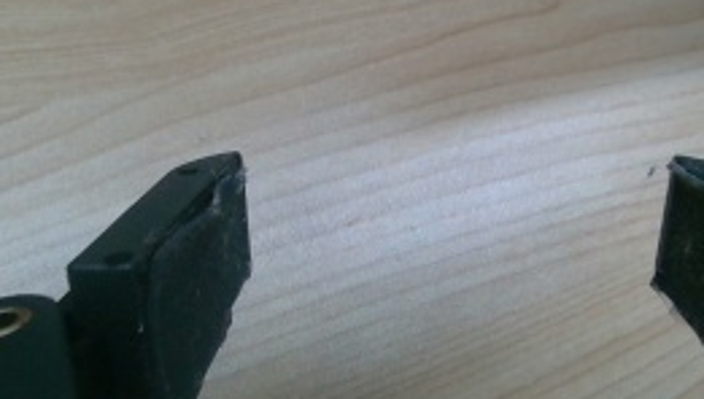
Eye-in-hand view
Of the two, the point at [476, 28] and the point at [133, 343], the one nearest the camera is the point at [133, 343].
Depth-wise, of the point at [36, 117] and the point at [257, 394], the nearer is the point at [257, 394].
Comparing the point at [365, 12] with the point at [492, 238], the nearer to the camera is the point at [492, 238].
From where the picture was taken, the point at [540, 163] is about 16 centimetres away.
